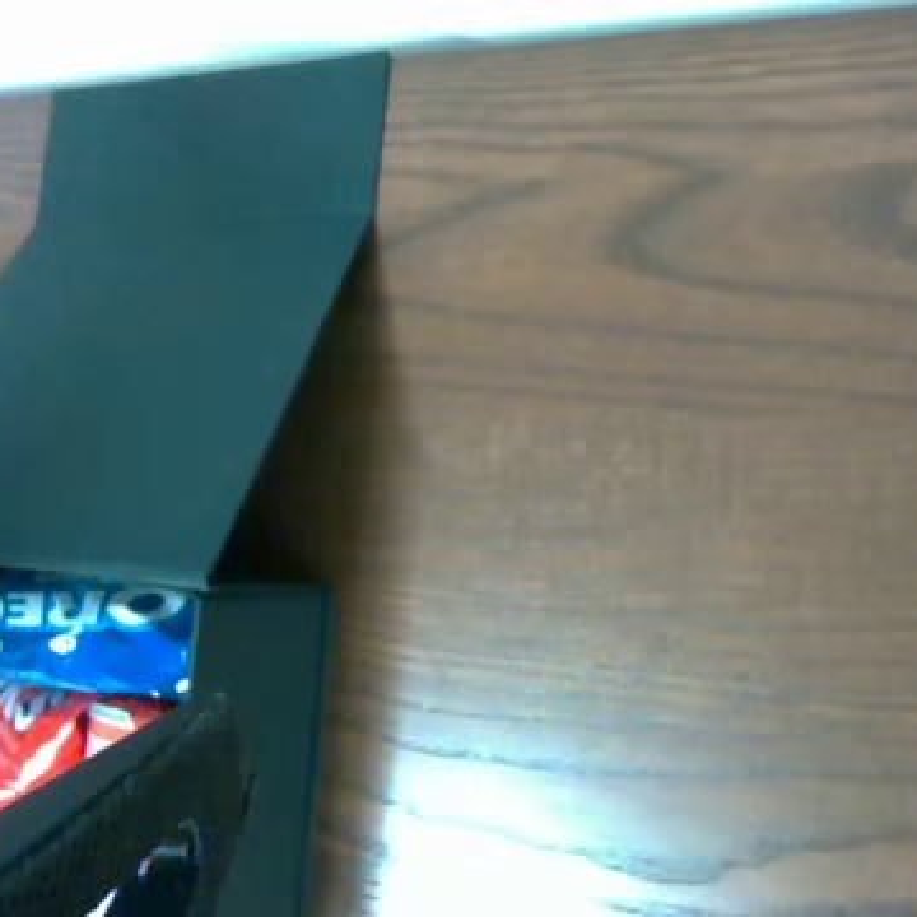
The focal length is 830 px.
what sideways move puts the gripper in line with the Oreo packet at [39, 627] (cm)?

Left by 20.7 cm

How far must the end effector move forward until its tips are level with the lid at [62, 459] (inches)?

8.9 in

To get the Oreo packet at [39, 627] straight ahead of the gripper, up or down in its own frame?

Down

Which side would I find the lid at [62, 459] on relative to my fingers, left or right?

Left

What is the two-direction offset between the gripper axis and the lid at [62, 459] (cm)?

Left by 20.9 cm, down by 6.8 cm

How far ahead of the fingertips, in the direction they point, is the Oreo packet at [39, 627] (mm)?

184 mm

